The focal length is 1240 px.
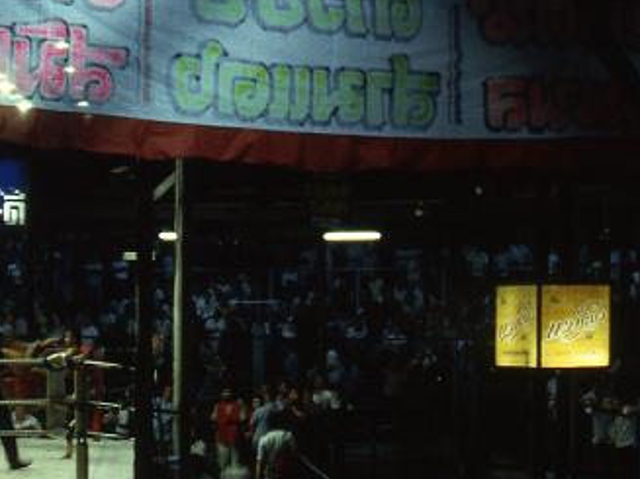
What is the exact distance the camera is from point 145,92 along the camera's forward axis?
7549mm

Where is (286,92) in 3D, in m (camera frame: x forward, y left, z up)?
(7.88, 0.21, 0.94)

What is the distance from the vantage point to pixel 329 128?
26.1ft

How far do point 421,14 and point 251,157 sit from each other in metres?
1.55

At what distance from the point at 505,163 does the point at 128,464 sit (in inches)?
350

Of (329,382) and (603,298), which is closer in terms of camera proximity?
(603,298)

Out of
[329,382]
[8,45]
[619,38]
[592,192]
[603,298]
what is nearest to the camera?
[8,45]

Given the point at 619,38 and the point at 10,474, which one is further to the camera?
the point at 10,474

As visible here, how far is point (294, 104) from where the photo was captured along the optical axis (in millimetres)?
7894

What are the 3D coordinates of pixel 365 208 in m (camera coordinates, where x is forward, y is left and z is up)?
(23.27, -0.85, 0.59)

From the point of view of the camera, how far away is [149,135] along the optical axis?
755 cm

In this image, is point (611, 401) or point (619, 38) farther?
point (611, 401)

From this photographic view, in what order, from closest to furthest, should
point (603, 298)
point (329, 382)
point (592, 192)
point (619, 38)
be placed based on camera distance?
point (619, 38)
point (603, 298)
point (592, 192)
point (329, 382)

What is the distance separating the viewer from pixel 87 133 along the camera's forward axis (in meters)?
7.41

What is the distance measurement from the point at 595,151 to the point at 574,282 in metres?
5.76

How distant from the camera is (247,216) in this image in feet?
72.2

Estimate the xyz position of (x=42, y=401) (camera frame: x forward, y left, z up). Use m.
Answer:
(13.73, 3.10, -1.81)

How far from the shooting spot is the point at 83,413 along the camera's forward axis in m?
12.9

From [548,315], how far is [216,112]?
7122mm

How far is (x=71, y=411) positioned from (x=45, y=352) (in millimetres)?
856

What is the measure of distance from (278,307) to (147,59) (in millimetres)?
28208

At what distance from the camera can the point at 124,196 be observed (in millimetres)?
20928

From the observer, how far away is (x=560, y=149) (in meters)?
8.36
